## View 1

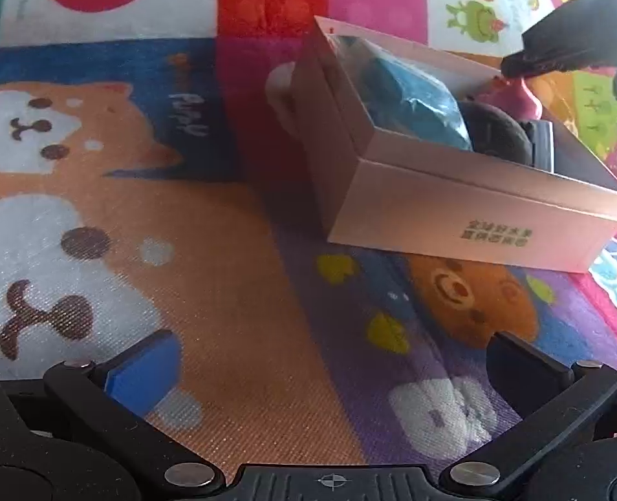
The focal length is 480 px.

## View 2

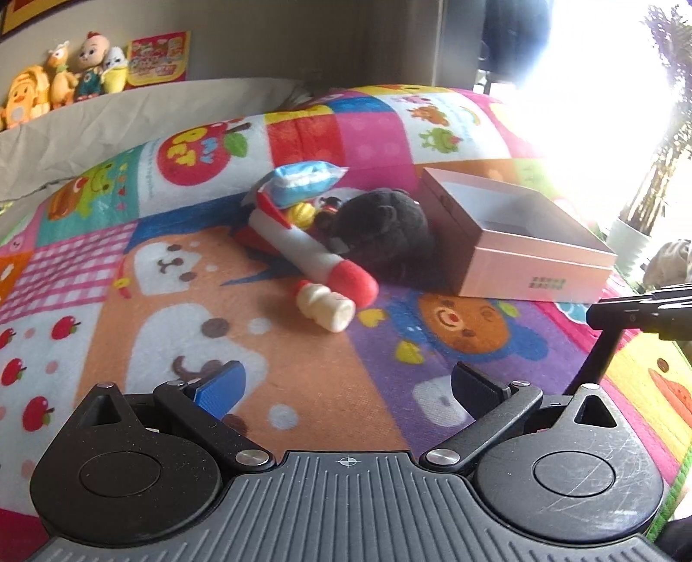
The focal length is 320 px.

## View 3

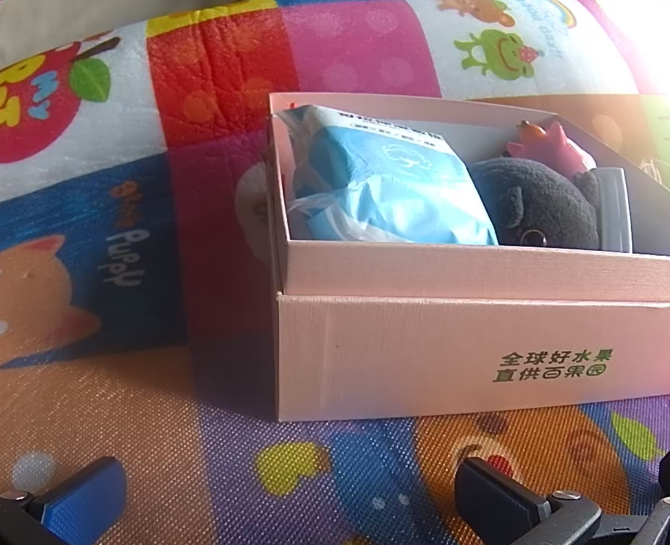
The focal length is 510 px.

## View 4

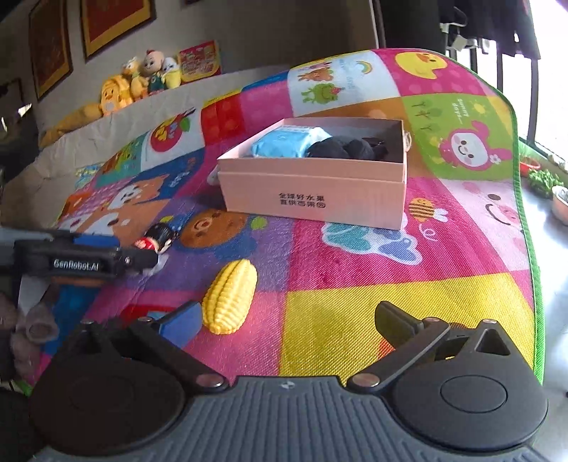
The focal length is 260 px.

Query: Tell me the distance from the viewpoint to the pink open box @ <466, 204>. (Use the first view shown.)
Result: 24.7 centimeters.
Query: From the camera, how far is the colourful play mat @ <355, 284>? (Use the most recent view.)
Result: 19.9 centimeters.
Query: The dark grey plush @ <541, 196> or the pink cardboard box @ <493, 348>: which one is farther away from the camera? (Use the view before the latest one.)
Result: The dark grey plush.
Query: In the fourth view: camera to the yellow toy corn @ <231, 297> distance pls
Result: 16.9 centimeters.
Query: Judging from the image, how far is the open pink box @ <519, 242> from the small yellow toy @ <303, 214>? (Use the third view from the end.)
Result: 21.9 centimeters.
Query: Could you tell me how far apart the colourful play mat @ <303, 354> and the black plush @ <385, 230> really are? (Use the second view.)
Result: 12.2 centimeters.
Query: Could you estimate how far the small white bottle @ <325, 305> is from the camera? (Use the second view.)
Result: 22.4 centimeters.
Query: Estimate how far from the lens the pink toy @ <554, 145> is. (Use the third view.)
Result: 24.5 centimeters.
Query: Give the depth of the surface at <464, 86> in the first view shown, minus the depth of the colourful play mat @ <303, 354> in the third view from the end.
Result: 19.3 centimeters.
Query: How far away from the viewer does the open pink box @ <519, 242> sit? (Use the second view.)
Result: 25.7 centimeters.
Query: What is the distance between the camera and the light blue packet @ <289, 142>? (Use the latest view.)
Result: 29.0 centimeters.
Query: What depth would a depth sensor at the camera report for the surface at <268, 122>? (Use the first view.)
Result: 34.4 centimeters.
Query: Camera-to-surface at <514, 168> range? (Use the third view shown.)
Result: 20.4 centimeters.
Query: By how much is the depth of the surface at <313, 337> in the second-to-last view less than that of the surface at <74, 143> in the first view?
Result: 10.6 centimeters.
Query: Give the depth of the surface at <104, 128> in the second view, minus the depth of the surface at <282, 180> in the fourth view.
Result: 48.6 centimeters.
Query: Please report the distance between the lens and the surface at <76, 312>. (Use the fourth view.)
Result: 20.3 centimeters.
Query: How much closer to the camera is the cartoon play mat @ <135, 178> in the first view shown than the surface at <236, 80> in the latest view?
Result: 76.4 centimeters.
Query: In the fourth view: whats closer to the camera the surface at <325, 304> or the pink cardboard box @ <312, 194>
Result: The surface at <325, 304>.
